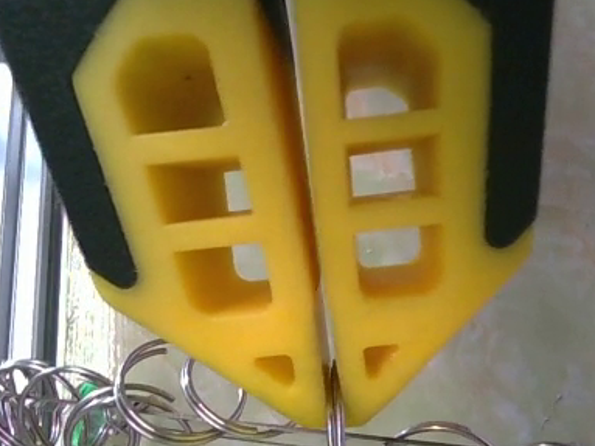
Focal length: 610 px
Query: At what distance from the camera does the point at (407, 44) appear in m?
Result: 0.065 meters
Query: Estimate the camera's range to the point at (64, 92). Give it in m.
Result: 0.064 meters
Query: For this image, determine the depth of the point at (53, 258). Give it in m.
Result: 0.298 meters
